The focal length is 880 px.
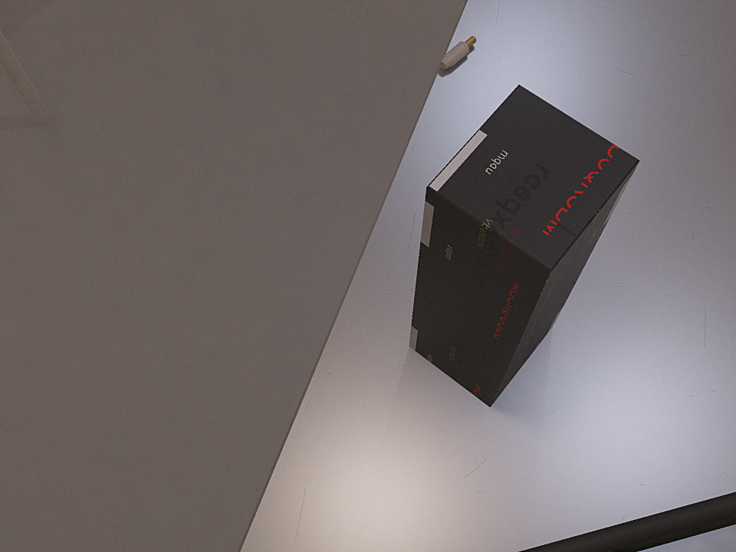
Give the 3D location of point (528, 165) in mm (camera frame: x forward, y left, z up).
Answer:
(376, -69, 47)

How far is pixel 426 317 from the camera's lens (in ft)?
1.621

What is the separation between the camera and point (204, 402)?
137.4 cm

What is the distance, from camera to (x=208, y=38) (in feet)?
5.458

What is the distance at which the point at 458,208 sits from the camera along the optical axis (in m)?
0.369

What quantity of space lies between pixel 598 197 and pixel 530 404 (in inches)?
8.09

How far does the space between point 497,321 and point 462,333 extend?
46 mm

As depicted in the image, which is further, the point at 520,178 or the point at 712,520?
the point at 712,520

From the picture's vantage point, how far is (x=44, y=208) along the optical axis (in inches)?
59.67

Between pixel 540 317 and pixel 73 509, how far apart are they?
105.9cm

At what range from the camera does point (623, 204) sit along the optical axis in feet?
1.964

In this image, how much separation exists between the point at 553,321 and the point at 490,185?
18.6 centimetres

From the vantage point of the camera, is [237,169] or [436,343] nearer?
[436,343]

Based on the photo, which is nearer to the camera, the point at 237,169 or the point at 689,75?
the point at 689,75

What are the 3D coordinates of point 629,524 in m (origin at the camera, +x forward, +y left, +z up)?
(0.422, -0.126, -0.119)

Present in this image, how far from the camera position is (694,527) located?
42.3cm

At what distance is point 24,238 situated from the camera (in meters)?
1.492
